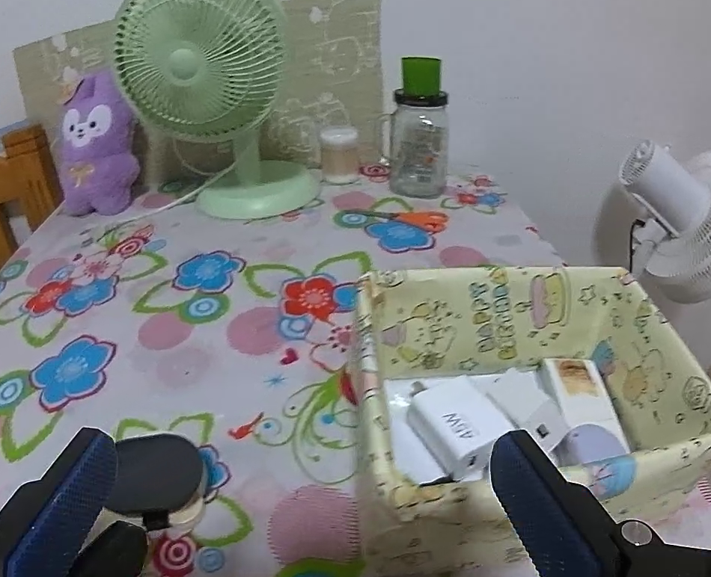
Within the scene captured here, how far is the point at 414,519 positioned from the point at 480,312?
0.545ft

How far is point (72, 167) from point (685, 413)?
74.6 cm

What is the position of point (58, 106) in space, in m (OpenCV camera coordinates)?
(-0.480, -0.310, 0.602)

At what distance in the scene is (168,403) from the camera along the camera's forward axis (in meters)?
0.319

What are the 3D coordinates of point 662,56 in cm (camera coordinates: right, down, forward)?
(58.5, -42.9, 63.7)

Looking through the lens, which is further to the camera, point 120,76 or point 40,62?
point 40,62

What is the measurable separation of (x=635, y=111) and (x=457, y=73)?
1.198 feet

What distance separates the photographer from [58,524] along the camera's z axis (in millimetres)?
69

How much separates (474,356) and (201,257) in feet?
1.051

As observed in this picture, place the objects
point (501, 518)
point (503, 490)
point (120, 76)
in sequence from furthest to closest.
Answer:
point (120, 76)
point (501, 518)
point (503, 490)

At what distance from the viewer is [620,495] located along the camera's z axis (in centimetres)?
16.7

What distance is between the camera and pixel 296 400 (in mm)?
328

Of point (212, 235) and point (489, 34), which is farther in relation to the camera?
point (489, 34)

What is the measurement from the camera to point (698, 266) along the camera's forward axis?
1.908ft

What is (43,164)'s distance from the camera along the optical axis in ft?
2.034

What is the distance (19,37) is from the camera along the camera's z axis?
1.704 feet

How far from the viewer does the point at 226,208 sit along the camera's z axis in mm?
576
